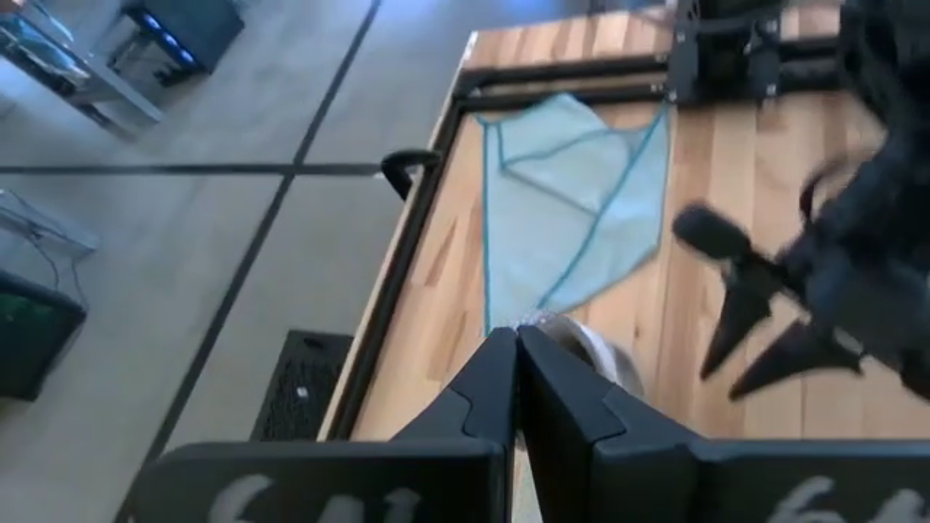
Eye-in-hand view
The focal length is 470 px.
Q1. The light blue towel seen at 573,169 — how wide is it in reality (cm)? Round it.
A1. The real-world width of the light blue towel seen at 573,169 is close to 22 centimeters.

